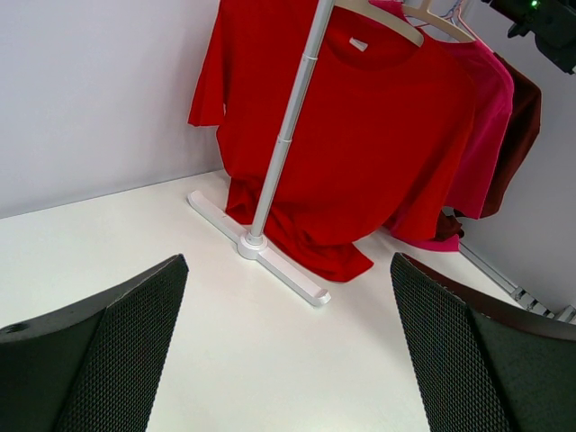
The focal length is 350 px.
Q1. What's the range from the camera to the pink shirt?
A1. 58.8 centimeters

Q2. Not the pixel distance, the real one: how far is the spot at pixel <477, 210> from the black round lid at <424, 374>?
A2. black round lid not found

